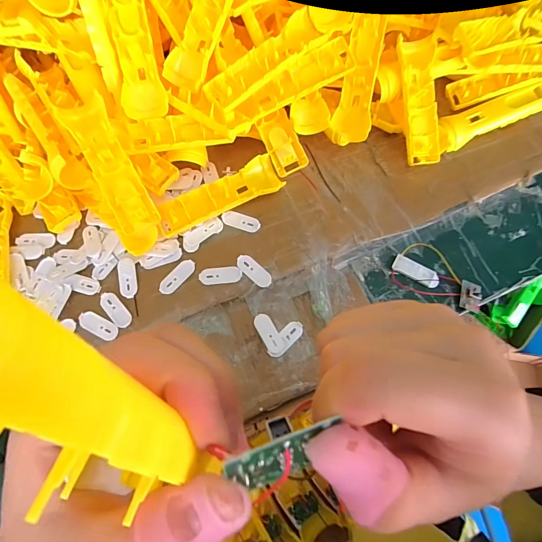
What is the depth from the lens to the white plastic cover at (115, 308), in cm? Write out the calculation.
Edge pixels: (102, 293), (128, 326)
Actual size parallel to the image plane ≈ 4.9 cm
Size in pixels = sqrt((128 - 102)^2 + (326 - 293)^2) = 42 px
Focal length ≈ 350 px
Depth = focal length * actual size / size in pixels = 350 * 4.9 / 42 = 40.8 cm
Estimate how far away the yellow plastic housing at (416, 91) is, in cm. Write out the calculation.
Edge pixels: (416, 40), (427, 164)
Actual size parallel to the image plane ≈ 16.4 cm
Size in pixels = sqrt((427 - 416)^2 + (164 - 40)^2) = 124 px
Depth = focal length * actual size / size in pixels = 350 * 16.4 / 124 = 46.3 cm
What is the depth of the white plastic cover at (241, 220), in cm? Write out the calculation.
Edge pixels: (221, 215), (260, 227)
Actual size parallel to the image plane ≈ 5.2 cm
Size in pixels = sqrt((260 - 221)^2 + (227 - 215)^2) = 41 px
Depth = focal length * actual size / size in pixels = 350 * 5.2 / 41 = 44.4 cm
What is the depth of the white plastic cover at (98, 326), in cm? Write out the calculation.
Edge pixels: (79, 315), (116, 337)
Actual size parallel to the image plane ≈ 4.9 cm
Size in pixels = sqrt((116 - 79)^2 + (337 - 315)^2) = 43 px
Depth = focal length * actual size / size in pixels = 350 * 4.9 / 43 = 39.9 cm
